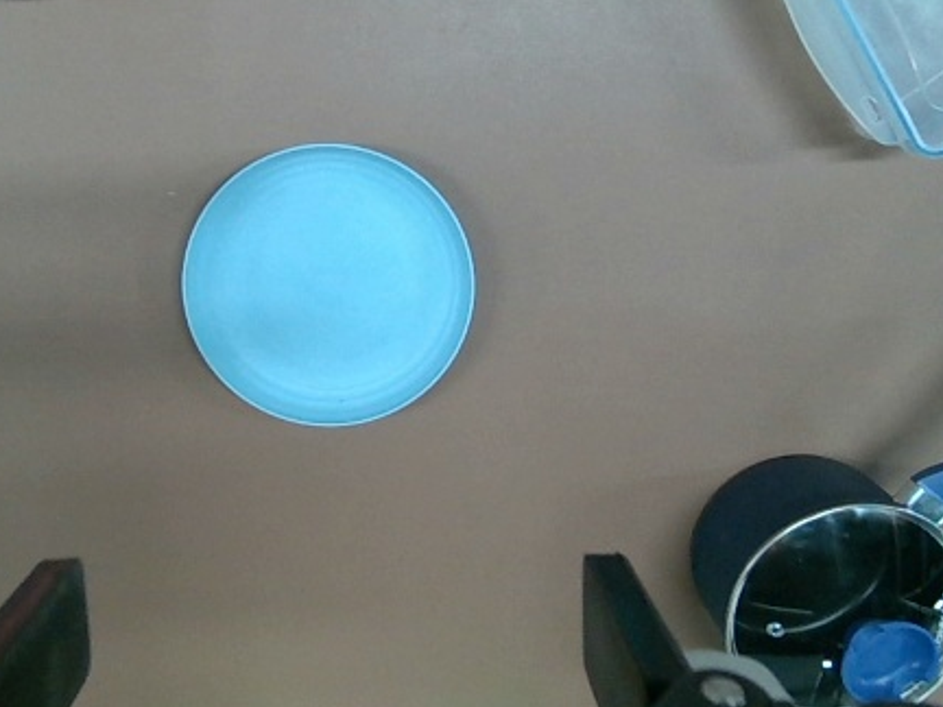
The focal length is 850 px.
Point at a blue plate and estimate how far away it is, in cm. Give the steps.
Position in the image: (328, 258)
Edge pixels: (184, 284), (472, 284)
Apparent size = 472 − 184 = 288 px
Real size ≈ 20.0 cm
Distance from the camera = focal length × real size / apparent size = 850 × 20.0 / 288 = 59.0 cm
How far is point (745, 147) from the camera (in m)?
0.583
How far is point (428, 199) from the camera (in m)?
0.584
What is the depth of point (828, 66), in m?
0.516
